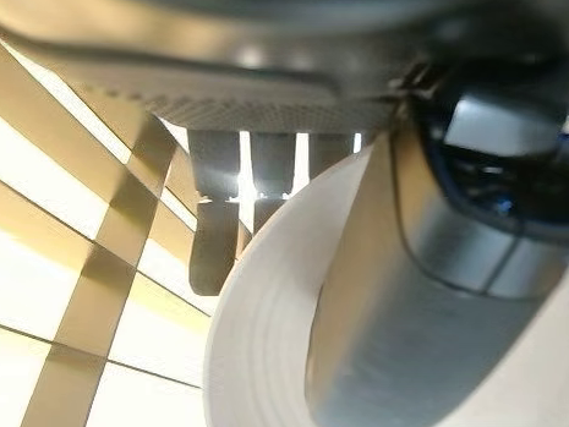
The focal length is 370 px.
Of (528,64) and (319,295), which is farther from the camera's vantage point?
(319,295)

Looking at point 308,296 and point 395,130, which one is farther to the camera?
point 308,296

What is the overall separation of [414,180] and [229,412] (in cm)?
8.9

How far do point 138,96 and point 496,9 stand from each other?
0.195 feet

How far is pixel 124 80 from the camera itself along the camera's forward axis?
0.220 ft

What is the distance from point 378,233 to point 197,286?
7.7 cm

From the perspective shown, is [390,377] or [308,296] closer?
[390,377]

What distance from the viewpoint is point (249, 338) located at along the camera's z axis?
0.339 ft

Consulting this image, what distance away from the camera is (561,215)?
0.157ft

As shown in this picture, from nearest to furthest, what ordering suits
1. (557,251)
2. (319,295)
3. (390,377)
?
(557,251) → (390,377) → (319,295)

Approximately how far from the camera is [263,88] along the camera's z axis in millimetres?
68

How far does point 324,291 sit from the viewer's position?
0.088 meters

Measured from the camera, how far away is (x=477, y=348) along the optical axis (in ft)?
0.187

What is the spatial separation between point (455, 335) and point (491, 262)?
16mm

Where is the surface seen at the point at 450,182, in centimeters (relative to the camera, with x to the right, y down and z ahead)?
(2.3, -0.4, 5.0)

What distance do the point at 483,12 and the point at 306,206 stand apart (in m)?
0.054

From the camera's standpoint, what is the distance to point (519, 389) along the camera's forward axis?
0.139 m

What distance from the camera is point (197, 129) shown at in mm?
92

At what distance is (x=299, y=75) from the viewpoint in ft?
0.202

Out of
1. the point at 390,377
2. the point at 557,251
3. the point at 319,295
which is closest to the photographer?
the point at 557,251

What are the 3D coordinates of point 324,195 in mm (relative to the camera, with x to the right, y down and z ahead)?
(10, -4, 90)

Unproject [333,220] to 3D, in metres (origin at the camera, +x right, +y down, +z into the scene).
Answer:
(0.013, 0.002, 0.095)
